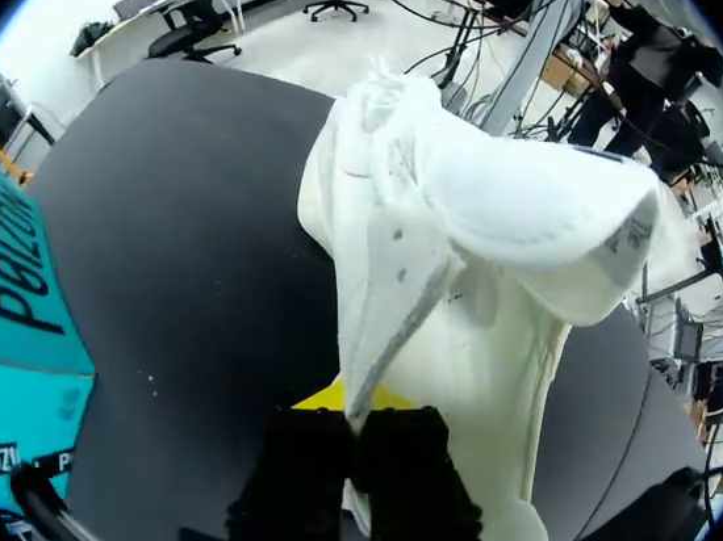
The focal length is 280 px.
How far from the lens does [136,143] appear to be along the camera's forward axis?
0.261m

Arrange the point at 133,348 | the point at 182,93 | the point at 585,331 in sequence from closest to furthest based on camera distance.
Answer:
the point at 133,348
the point at 585,331
the point at 182,93

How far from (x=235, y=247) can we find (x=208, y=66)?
390 millimetres

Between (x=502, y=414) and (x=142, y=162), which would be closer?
(x=502, y=414)

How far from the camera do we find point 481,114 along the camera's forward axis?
81.4 centimetres

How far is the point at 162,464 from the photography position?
150 millimetres

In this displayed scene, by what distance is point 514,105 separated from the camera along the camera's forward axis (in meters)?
0.661

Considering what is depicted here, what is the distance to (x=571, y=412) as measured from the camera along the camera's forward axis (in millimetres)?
190

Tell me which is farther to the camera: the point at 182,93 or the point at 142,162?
the point at 182,93

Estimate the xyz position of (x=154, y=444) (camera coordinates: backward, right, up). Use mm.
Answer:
(-155, -182, -152)

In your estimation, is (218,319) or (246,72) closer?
(218,319)

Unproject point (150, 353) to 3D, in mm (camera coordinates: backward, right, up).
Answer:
(-183, -185, -71)

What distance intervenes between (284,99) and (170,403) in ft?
1.156

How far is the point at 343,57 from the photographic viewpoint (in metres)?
1.560

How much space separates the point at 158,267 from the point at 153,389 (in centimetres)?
11.3

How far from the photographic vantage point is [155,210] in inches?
8.96

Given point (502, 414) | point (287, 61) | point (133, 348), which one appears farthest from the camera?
point (287, 61)

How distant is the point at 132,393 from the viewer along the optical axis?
168 mm

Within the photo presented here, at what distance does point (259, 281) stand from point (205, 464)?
165 mm

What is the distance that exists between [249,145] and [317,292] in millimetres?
181

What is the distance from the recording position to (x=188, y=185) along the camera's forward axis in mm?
239

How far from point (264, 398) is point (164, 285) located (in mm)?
136

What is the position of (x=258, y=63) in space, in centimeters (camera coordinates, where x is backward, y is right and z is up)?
(-150.4, -73.3, 152.9)
